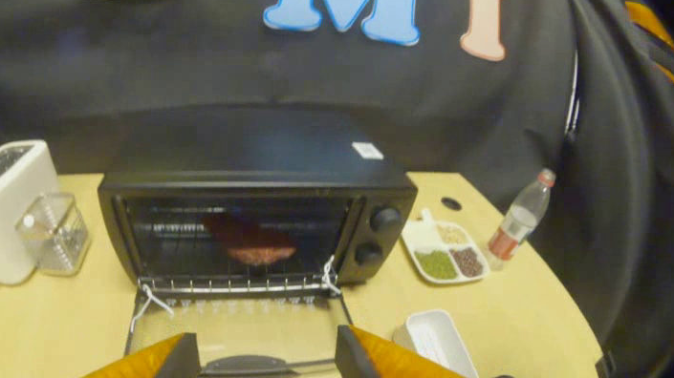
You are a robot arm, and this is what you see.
Can you tell how far the point at (342, 82) is from the camera?
[1] 600 millimeters
[2] 380 millimeters

1

Can you tell how far the point at (193, 319) is from the camera?
[1] 109 millimeters
[2] 541 millimeters
[3] 186 millimeters
[4] 317 millimeters

4

Can you tell how far the point at (354, 158) is from the camera?
[1] 2678 millimeters
[2] 368 millimeters
[3] 1382 millimeters
[4] 713 millimeters

2

Can you tell how far the point at (398, 352) is from the camera?
[1] 115 millimeters
[2] 66 millimeters

1

